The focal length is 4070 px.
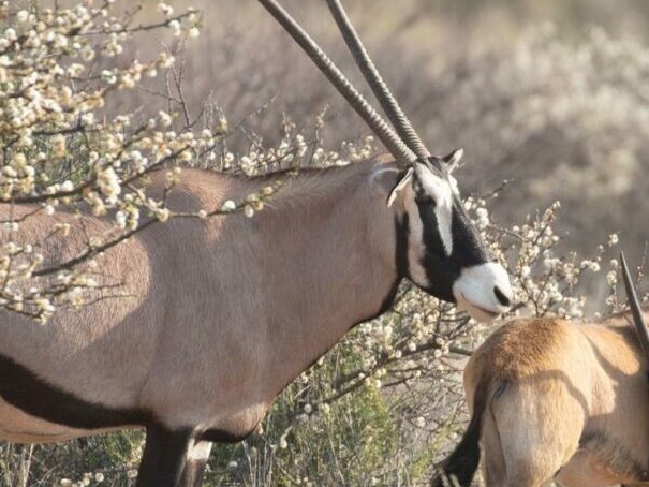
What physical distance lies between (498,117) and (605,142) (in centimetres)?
191

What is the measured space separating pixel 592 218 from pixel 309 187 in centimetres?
1817

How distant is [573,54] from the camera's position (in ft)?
113

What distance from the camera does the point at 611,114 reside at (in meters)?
31.3

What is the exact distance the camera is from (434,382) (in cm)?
1508

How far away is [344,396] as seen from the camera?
13971 mm

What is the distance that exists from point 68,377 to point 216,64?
9410mm

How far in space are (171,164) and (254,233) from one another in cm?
62

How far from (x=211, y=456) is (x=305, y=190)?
2438 millimetres

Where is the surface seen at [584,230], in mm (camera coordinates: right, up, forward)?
(1899, 98, 29719)

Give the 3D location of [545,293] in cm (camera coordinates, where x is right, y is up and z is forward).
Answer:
(79, -18, 1458)

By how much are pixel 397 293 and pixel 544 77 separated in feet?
66.3

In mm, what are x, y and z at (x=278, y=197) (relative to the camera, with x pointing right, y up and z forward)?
(-135, 133, 11879)

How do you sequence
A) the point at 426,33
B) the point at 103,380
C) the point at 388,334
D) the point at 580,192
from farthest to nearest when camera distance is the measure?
1. the point at 426,33
2. the point at 580,192
3. the point at 388,334
4. the point at 103,380

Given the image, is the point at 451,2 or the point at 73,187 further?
the point at 451,2

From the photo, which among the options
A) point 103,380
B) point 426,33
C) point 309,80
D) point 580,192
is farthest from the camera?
point 426,33

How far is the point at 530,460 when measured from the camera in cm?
1151

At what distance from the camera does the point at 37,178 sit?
516 inches

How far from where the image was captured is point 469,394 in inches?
489

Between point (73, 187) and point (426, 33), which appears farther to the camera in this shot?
point (426, 33)

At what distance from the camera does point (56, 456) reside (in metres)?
14.1

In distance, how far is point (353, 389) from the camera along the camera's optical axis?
1382 centimetres

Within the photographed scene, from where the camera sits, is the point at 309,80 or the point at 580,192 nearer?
the point at 309,80
